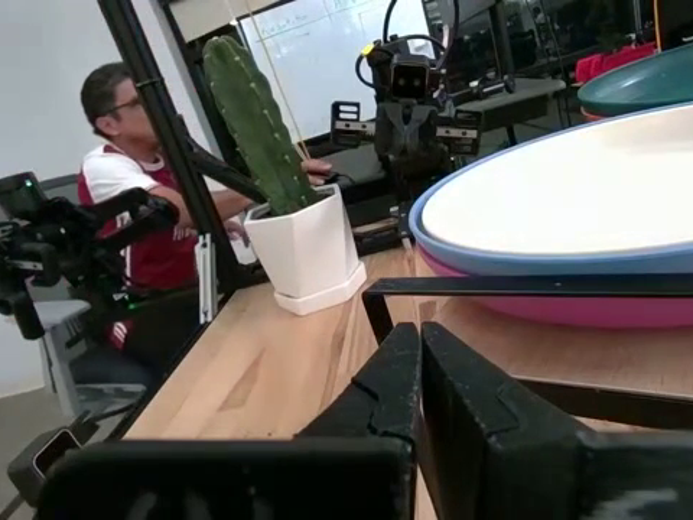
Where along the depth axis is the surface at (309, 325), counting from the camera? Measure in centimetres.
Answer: Maybe 59.9 centimetres.
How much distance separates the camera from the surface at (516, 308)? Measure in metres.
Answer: 0.156 metres from the camera.
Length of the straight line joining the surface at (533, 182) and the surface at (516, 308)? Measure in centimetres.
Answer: 14.0 centimetres or so.
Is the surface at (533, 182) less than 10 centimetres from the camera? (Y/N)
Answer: N
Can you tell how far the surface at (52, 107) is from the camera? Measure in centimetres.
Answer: The surface at (52, 107) sits about 237.1 centimetres away.
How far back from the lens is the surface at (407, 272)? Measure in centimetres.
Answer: About 65.3 centimetres from the camera.
